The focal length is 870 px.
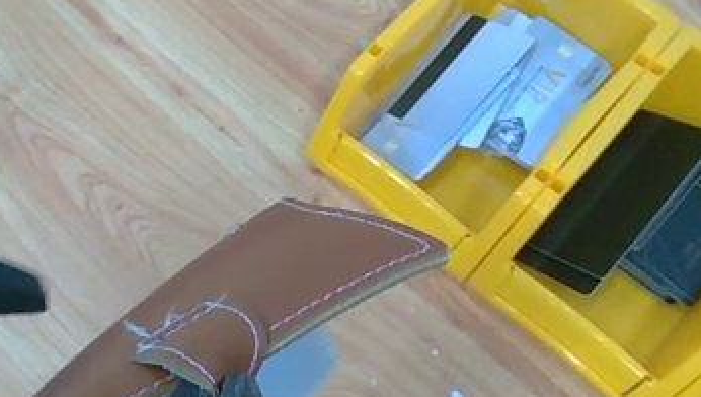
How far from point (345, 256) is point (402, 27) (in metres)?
0.338

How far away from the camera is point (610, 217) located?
0.514m

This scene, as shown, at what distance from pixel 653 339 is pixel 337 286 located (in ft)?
1.329

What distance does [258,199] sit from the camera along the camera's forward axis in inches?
21.16

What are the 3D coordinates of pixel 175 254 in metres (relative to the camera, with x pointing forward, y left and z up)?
(0.523, 0.108, -0.034)

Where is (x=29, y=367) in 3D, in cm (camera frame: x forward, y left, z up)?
(49.5, 19.1, -10.0)

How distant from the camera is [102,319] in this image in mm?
508

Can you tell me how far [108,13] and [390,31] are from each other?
0.657 ft

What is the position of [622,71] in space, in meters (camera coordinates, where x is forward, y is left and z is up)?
(0.493, -0.144, 0.066)

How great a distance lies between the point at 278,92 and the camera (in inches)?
22.13

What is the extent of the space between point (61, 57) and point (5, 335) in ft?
0.605

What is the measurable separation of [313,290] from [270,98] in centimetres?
40.8

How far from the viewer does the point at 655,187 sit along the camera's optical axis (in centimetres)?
52.0

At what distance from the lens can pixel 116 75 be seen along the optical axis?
0.559 m

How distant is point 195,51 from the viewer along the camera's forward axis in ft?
1.863

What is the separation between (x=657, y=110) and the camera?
1.788 feet

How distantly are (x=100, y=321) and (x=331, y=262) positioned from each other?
371 mm

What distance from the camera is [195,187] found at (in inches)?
21.19
